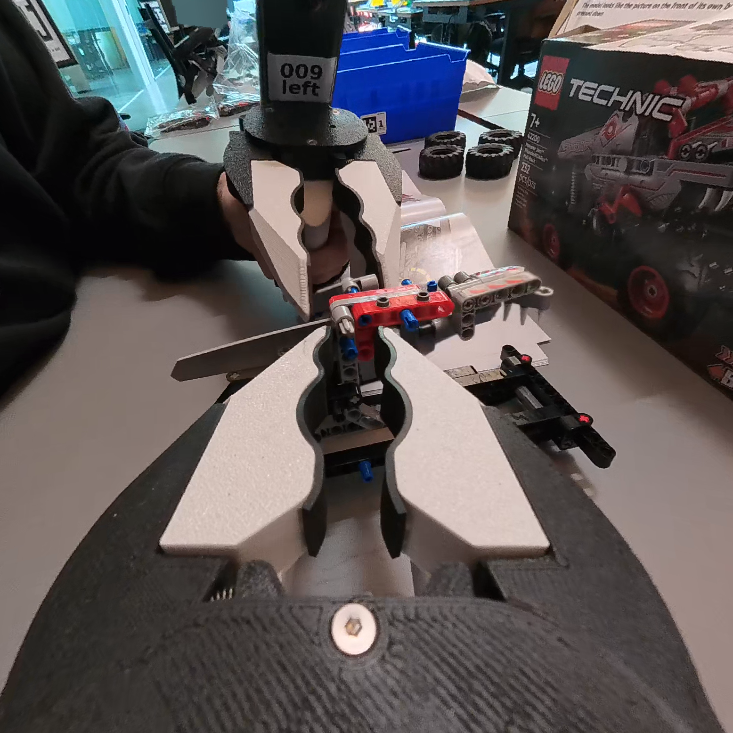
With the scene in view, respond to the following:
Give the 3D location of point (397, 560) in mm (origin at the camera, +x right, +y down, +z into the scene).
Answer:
(14, 85, 166)

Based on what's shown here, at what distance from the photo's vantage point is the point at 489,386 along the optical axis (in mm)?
201

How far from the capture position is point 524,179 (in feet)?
1.091

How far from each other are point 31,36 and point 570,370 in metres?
0.517

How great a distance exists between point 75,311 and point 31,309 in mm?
41

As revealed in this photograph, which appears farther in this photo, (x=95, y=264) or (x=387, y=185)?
(x=95, y=264)

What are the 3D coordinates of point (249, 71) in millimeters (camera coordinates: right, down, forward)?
(-275, -696, 888)

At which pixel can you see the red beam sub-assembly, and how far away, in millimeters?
(401, 304), 146 millimeters

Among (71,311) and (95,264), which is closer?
(71,311)

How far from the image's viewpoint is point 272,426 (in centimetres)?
8.6

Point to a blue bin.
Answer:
(395, 84)

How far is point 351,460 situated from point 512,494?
0.350 feet

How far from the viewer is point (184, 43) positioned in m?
0.991

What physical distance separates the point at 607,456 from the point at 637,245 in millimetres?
148

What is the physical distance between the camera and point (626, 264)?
0.833 feet

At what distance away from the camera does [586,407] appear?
0.710 ft

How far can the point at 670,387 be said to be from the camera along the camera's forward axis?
8.71 inches

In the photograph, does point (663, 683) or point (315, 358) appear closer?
point (663, 683)

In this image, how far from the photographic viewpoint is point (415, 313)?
0.149 m
